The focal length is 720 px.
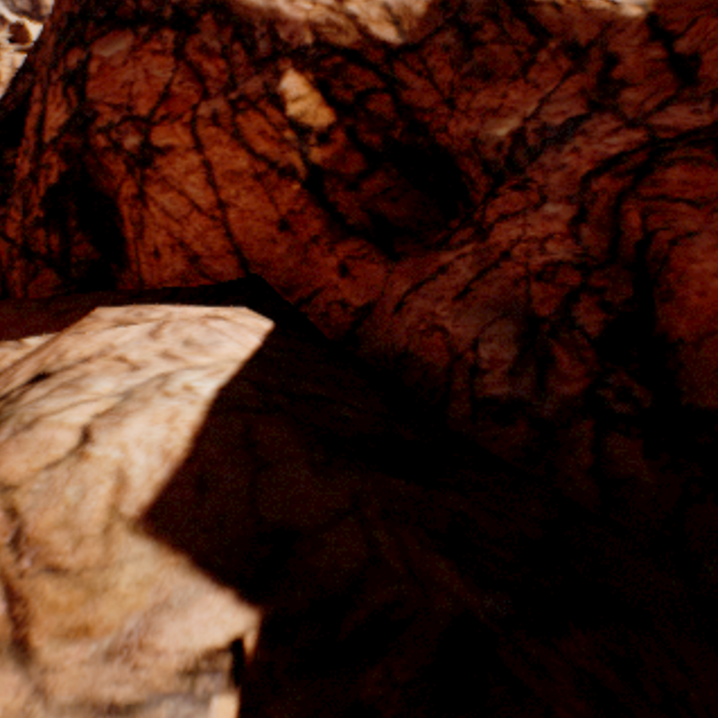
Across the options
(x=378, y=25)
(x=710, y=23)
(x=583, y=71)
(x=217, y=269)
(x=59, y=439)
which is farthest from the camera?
(x=217, y=269)

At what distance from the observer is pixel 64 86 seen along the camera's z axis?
11.8 meters

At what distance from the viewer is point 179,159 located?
34.9 ft

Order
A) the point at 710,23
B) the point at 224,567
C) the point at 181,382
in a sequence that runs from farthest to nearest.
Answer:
the point at 710,23
the point at 181,382
the point at 224,567

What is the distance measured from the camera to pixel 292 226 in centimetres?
1027

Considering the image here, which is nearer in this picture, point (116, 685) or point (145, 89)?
point (116, 685)

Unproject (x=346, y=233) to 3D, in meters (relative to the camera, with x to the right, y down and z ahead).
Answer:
(-0.16, -1.82, 10.24)

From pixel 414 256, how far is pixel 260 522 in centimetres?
509

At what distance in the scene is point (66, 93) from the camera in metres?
11.7

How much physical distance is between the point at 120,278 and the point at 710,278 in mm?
8823

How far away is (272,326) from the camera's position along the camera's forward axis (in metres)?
9.47

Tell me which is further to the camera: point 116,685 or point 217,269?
point 217,269

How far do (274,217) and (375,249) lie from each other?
1542 mm

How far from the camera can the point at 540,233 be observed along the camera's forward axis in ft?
27.4

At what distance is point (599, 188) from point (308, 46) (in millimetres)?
4562

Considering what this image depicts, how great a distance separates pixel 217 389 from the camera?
23.4 feet

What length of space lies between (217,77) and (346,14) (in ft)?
6.85

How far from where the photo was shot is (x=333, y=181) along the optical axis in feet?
33.0

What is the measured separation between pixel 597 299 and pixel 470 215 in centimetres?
217

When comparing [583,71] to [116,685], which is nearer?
[116,685]

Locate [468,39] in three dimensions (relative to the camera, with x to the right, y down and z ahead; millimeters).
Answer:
(1512, -4462, 9474)

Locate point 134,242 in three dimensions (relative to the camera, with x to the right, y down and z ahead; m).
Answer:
(-3.40, -1.86, 11.51)

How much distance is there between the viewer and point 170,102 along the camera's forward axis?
35.1ft
